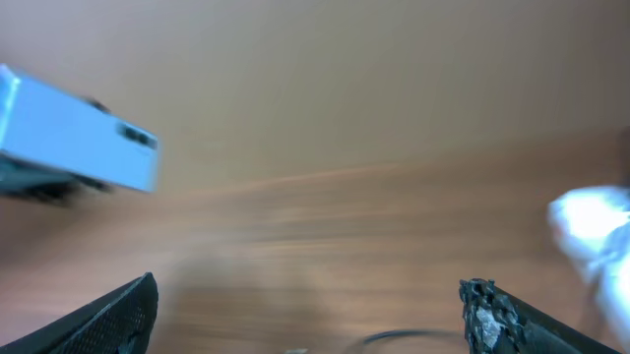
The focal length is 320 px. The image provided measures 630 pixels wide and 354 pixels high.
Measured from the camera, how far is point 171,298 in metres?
0.444

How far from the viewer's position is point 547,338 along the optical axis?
6.3cm

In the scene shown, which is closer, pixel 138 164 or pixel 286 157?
pixel 138 164

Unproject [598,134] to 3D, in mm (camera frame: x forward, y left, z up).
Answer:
(498, -452, 66)

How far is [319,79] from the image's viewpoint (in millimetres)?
603

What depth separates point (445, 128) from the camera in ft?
1.912

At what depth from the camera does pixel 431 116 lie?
579 millimetres

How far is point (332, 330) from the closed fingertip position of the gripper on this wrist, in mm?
253

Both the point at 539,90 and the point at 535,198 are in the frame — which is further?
the point at 539,90

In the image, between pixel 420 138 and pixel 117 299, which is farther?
pixel 420 138

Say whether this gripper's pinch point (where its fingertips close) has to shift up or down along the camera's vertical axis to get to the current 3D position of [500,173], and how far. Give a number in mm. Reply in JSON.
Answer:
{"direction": "up", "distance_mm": 39}

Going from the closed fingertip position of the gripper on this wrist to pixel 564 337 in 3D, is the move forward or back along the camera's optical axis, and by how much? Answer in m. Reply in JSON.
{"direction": "back", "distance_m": 0.034}

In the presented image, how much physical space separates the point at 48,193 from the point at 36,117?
0.095 m

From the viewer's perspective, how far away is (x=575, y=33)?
0.468 meters

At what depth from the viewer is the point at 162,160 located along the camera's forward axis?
0.808 meters

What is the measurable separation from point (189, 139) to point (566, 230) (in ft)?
2.340

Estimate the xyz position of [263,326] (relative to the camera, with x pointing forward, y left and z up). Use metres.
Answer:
(0.348, 0.053, -0.165)

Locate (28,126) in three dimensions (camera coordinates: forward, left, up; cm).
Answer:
(25.4, 22.8, 4.0)

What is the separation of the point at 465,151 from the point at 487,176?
105 millimetres

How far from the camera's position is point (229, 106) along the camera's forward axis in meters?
0.682

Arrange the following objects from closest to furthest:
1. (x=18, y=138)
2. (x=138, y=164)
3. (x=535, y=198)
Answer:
(x=18, y=138) → (x=138, y=164) → (x=535, y=198)

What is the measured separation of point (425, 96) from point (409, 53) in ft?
0.267

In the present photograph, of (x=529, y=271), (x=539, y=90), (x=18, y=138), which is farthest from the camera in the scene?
(x=539, y=90)

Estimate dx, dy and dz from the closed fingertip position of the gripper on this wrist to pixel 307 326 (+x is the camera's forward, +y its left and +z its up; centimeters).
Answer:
(23.6, 0.4, -12.2)

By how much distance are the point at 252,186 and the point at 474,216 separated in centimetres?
47.3

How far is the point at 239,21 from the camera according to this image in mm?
588

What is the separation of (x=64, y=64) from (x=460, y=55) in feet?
2.818
